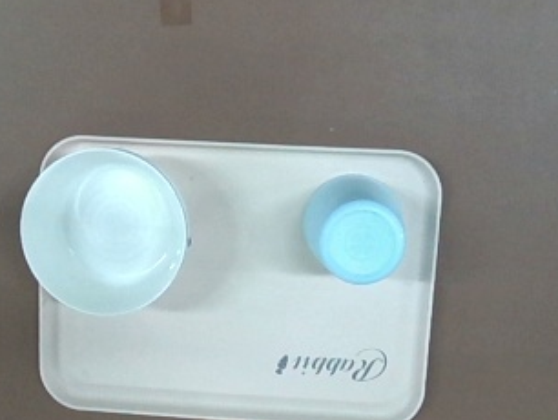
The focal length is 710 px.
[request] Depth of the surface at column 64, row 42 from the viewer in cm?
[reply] about 53.3 cm
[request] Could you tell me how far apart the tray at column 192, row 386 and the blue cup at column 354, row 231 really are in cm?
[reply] about 20.7 cm
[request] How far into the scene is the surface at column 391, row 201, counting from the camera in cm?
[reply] about 49.0 cm
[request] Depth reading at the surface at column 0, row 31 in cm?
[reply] about 53.2 cm
